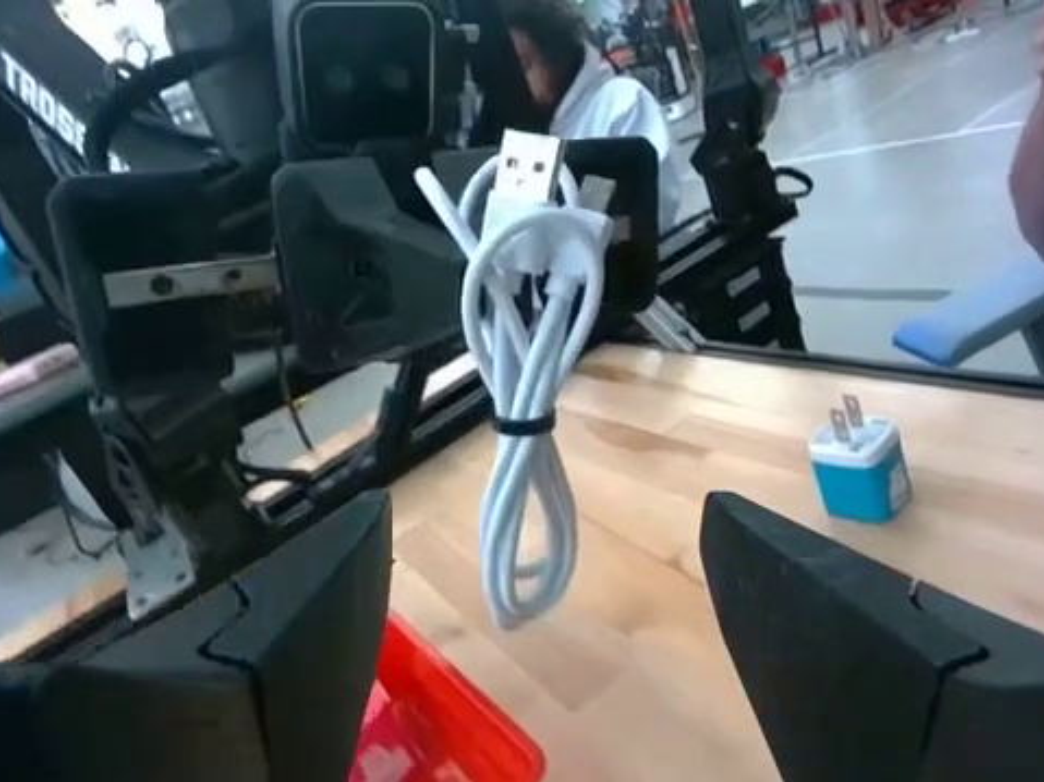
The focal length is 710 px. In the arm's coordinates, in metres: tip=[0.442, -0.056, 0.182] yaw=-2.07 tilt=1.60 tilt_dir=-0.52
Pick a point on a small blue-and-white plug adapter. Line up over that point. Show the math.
Small blue-and-white plug adapter: pixel (864, 462)
Spot straight below the gripper: below the picture
Offset right in the picture ~ 0.111 m
Offset up in the picture ~ 0.186 m
Picture right, in the arm's axes = (cos(yaw), sin(yaw)) = (cos(-2.07), sin(-2.07)) = (-0.479, -0.878)
Picture up, in the arm's axes = (-sin(yaw), cos(yaw)) = (0.878, -0.479)
Move = offset right * picture right + offset up * picture up = 0.111 * (-0.479, -0.878) + 0.186 * (0.878, -0.479) = (0.110, -0.187) m
New position = tip + move = (0.442, -0.056) + (0.110, -0.187) = (0.552, -0.243) m
Distance to move = sqrt(0.110**2 + (-0.187)**2) = 0.217 m
Already lined up (within 0.02 m)? 0.217 >= 0.02, so no
